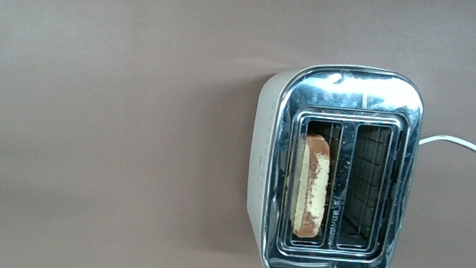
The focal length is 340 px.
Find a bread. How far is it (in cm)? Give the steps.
Location: (313, 160)
Edge pixels: (303, 237), (316, 135)
Size in the image = √((316 - 303)² + (237 - 135)²) = 103 px
Physical size ≈ 10.3 cm
Depth = focal length × physical size / size in the image = 340 × 10.3 / 103 = 34.0 cm
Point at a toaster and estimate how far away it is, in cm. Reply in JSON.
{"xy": [363, 108], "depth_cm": 34.5}
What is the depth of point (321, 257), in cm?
38.4
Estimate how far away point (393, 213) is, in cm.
36.8
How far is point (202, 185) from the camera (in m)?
0.56
